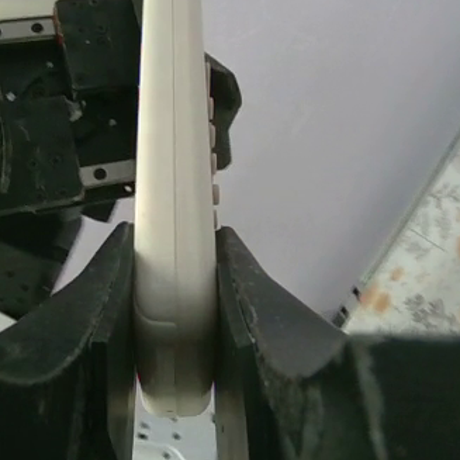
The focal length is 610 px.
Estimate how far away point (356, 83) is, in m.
0.77
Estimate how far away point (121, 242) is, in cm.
12.9
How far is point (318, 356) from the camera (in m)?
0.07
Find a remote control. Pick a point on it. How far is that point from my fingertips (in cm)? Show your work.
Where the fingertips would meet: at (176, 238), depth ≈ 14.9 cm
Remote control: at (175, 128), depth ≈ 13.5 cm
Forward = object depth - fingertip depth = 13.5 - 14.9 = -1.4 cm
Right of the fingertips ≈ 0.0 cm
Down from the fingertips ≈ -2.6 cm
Straight-line distance = √(forward² + right² + down²) = √((-1.4)² + 0.0² + (-2.6)²) = 3.0 cm
